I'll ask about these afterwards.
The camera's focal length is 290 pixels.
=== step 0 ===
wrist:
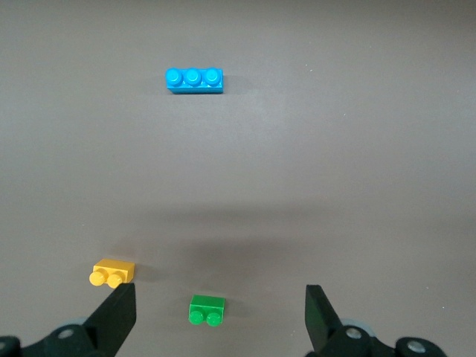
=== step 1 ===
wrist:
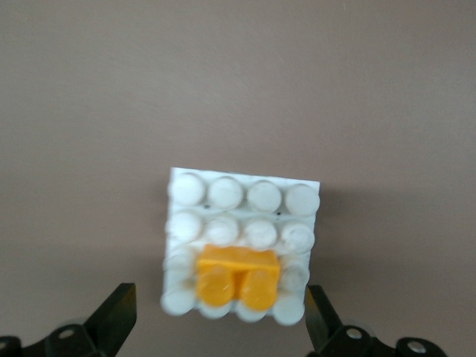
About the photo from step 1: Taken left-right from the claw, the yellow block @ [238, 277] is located 0.9 cm right.
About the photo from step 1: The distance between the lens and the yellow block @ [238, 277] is 21.9 cm.
